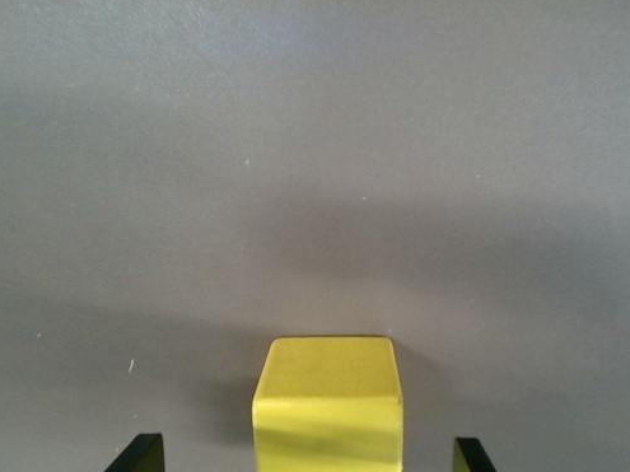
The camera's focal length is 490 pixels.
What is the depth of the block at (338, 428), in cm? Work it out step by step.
Physical size ≈ 4.9 cm
Endpoints: (253, 428), (402, 428)
Apparent size = 402 - 253 = 149 px
Distance = focal length · physical size / apparent size = 490 · 4.9 / 149 = 16.1 cm
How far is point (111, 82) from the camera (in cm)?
18.0
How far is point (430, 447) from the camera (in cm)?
22.2
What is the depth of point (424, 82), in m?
0.18
